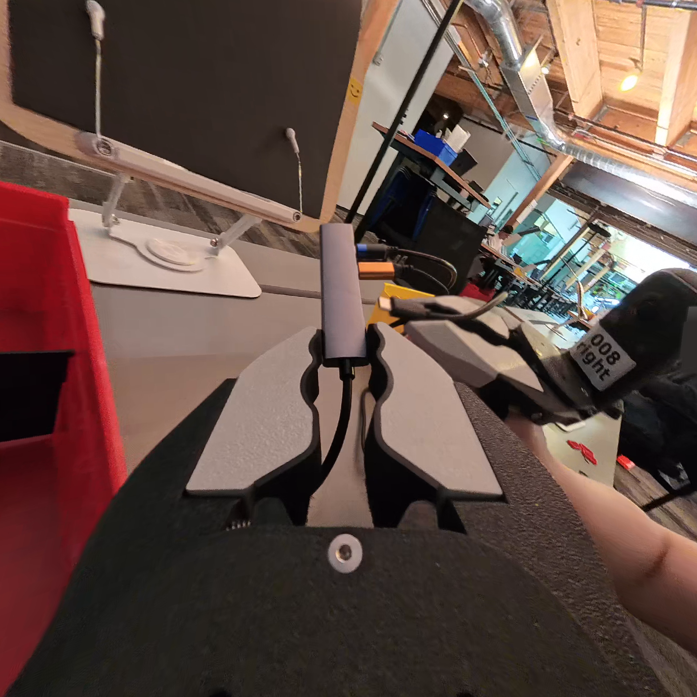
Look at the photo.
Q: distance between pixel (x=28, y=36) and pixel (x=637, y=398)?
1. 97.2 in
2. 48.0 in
1
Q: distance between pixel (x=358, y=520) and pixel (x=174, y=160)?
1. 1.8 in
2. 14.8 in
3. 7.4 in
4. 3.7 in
2
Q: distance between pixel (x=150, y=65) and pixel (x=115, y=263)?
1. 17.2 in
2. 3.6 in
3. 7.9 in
3
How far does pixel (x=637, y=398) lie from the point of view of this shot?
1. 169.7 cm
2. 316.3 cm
1
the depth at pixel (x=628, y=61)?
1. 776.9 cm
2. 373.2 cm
2
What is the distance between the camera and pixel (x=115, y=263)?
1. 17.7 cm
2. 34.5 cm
2
